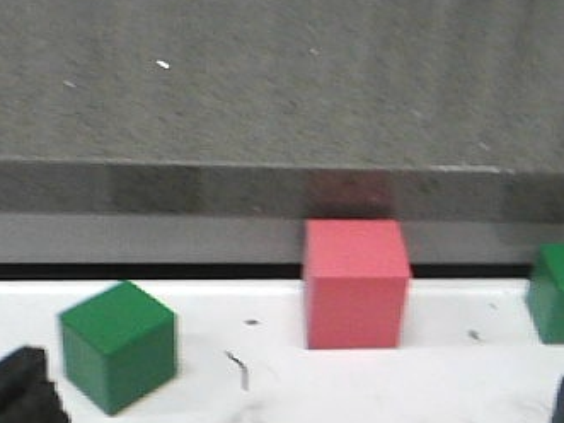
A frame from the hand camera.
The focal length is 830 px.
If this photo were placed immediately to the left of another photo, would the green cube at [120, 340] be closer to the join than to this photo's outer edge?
No
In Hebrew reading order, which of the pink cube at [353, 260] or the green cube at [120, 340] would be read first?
The pink cube
